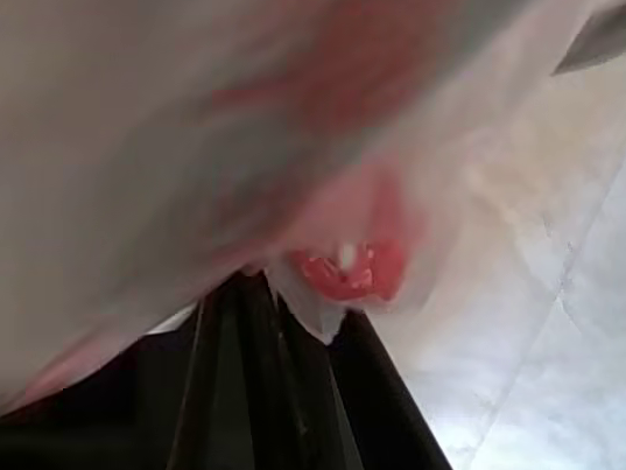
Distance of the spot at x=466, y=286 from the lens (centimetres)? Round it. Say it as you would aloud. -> Sixty centimetres
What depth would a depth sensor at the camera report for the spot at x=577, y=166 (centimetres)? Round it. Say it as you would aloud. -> Fifty-one centimetres
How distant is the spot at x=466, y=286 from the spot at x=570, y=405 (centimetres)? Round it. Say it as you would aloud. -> Twenty-eight centimetres
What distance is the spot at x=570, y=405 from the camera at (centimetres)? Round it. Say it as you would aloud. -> Eighty centimetres
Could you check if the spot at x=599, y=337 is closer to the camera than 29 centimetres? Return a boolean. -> False
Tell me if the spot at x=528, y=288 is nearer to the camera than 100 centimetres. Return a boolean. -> True
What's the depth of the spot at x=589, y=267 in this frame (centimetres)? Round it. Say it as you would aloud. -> Sixty-one centimetres
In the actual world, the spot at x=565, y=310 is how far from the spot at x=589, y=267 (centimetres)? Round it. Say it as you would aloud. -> Six centimetres
